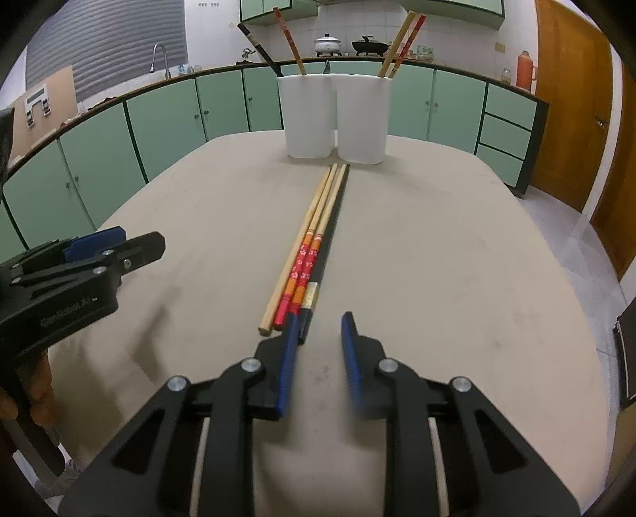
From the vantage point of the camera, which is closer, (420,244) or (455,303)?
(455,303)

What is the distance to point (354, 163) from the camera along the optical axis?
12.02 inches

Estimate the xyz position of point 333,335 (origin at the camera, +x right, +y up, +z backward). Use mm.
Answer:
(7, -41, -130)

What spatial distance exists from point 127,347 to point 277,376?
0.123 m

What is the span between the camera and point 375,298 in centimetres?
14.8

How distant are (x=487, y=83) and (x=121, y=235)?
1830 mm

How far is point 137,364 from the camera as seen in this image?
11.1cm

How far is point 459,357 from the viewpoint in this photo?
4.49 inches

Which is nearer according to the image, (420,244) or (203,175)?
(420,244)

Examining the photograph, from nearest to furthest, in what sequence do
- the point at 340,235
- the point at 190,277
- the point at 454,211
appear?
the point at 190,277, the point at 340,235, the point at 454,211

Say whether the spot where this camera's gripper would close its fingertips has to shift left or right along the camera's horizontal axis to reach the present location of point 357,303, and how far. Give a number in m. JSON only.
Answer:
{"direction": "right", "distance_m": 0.022}

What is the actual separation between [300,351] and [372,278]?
69mm

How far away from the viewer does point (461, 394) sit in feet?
0.198

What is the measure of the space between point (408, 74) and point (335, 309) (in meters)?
1.770

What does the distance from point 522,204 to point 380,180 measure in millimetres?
1688

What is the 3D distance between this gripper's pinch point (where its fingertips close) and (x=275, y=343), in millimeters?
39

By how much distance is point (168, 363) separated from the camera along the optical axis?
114 millimetres

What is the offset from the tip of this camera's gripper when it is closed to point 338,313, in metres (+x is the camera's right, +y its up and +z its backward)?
(0.010, 0.006, -0.012)

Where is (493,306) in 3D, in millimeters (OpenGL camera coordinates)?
(120, -32, -136)

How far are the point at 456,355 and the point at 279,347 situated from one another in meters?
0.098

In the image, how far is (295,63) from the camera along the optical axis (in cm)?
151.5

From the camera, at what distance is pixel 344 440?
88 mm

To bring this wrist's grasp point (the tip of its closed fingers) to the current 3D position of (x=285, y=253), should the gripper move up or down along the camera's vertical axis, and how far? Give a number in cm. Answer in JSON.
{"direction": "up", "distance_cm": 4.2}

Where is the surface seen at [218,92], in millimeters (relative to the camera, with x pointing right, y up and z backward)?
(-692, 1140, -1262)

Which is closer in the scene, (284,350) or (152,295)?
(284,350)

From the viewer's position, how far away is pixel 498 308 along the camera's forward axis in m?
0.134

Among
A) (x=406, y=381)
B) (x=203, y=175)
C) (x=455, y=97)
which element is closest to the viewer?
(x=406, y=381)
